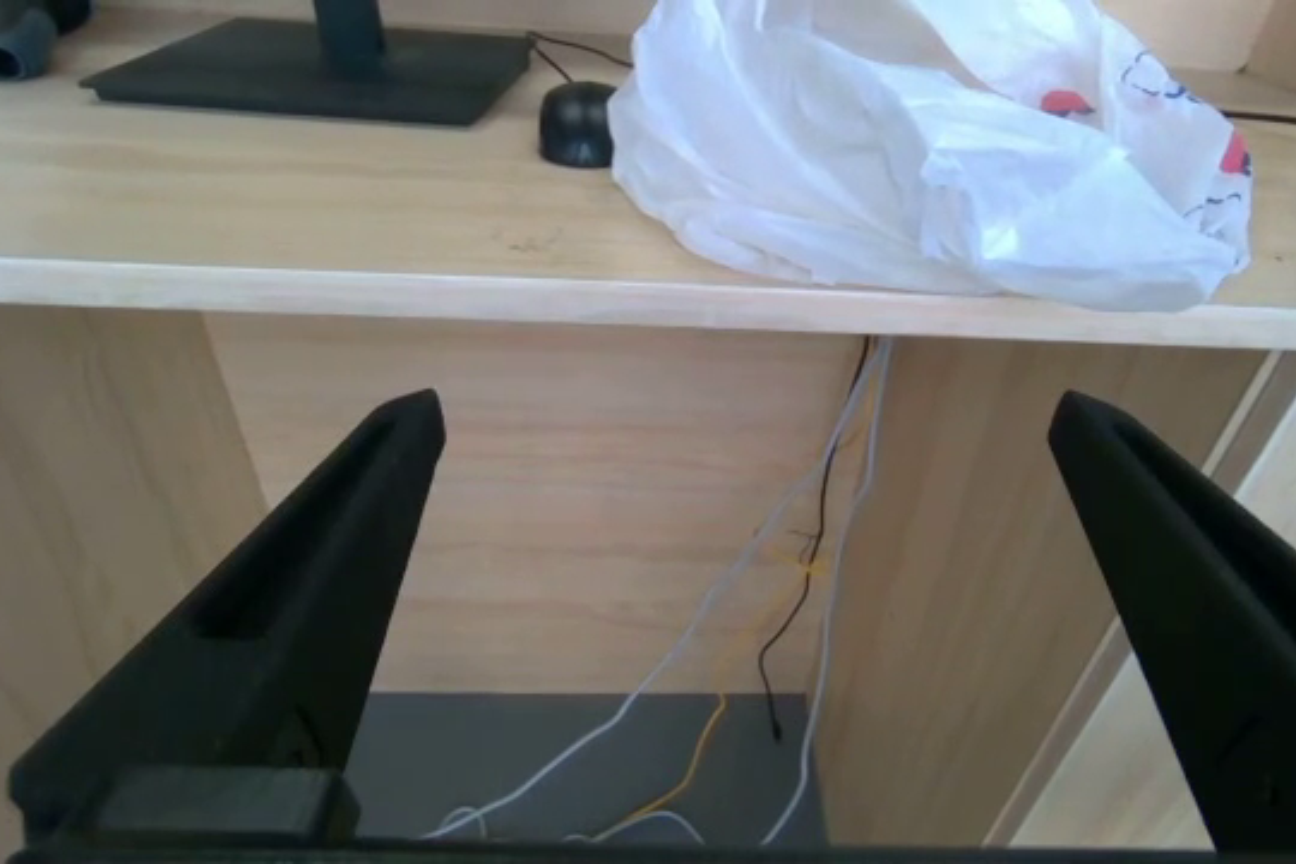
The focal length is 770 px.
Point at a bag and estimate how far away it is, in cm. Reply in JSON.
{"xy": [913, 145], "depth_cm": 22.2}
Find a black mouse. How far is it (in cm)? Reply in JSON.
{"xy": [577, 121], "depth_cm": 41.5}
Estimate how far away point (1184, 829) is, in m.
0.581
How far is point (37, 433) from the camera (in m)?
0.609
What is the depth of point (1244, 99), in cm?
63.6
